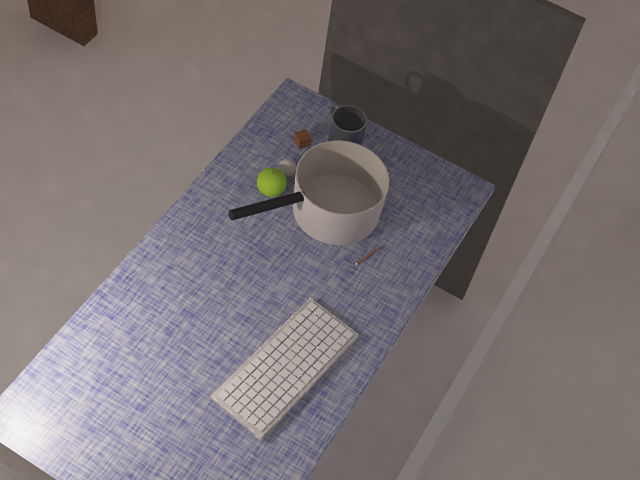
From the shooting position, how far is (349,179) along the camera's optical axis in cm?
220.5

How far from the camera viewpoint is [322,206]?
7.068 ft

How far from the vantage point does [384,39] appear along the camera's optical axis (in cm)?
241.3

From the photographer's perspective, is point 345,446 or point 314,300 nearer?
point 314,300

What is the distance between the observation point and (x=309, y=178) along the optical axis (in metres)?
2.186

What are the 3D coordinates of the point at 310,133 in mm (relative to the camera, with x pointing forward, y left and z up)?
(2275, 22, 249)

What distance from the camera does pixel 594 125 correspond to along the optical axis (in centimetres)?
349.4

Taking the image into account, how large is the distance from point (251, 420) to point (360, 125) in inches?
29.80

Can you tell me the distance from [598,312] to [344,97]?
108.6cm

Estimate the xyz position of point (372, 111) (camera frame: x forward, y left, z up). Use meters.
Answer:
(2.624, -0.141, 0.346)

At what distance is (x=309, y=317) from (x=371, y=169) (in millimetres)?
380

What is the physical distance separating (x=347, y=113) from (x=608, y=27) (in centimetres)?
196.8

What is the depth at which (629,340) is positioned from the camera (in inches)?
117.98

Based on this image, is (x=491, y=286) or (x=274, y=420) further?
(x=491, y=286)

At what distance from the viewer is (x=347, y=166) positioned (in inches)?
85.95

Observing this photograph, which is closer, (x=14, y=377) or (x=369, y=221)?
(x=369, y=221)

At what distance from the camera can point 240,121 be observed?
10.928 ft
